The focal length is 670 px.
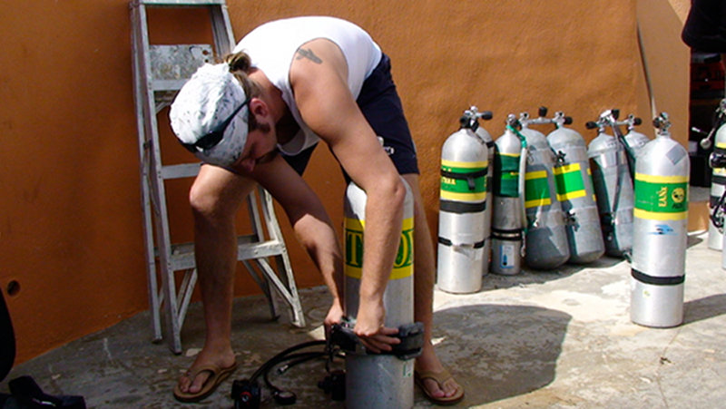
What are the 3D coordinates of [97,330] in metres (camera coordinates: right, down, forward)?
(-1.35, 0.64, 3.41)

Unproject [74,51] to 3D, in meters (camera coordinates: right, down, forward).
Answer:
(-1.38, -0.74, 3.22)

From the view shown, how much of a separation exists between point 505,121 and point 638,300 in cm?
171

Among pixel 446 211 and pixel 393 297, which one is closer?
pixel 393 297

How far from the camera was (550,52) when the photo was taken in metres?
4.85

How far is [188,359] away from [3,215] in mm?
1028

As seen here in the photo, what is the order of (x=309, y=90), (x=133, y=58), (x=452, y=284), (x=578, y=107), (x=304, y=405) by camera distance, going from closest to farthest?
(x=309, y=90) → (x=304, y=405) → (x=133, y=58) → (x=452, y=284) → (x=578, y=107)

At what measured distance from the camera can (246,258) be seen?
3354 mm

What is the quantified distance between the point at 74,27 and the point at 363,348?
6.98 ft

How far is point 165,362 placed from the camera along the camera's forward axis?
3062mm

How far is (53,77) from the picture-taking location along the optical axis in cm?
312

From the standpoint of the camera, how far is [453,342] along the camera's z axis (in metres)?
3.29

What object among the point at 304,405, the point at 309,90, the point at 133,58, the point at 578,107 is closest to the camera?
the point at 309,90

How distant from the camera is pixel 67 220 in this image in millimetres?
3230

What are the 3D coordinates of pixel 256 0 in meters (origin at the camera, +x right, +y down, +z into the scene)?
(-0.60, -1.16, 3.79)

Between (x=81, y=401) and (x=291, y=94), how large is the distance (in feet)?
3.89

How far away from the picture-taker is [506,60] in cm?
470

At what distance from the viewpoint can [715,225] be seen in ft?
15.4

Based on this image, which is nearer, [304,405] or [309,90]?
[309,90]

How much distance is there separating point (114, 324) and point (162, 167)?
91cm

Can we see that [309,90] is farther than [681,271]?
No

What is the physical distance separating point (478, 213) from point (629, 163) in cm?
148

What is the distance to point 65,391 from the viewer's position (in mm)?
2756
